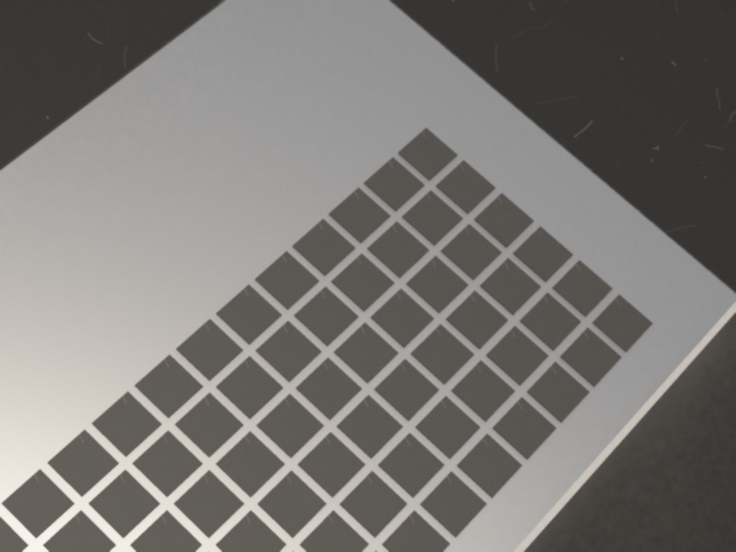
**Need the farther of the surface at <700, 194> and the surface at <35, 523> from the camera.**
The surface at <700, 194>.

**From where this photo was taken, how far away is the surface at <315, 95>?**
0.526 m.

**What's the range from the camera to the surface at <614, 491>?**
0.438 m.

**How far does the surface at <78, 153> lie from the point of view of this shot?**
0.499 m.

**Tell me how far into the scene the surface at <180, 295> sits, measured from the camera.**
0.481 m.

**Depth of the surface at <182, 530> from the viewer?**
0.445 m.

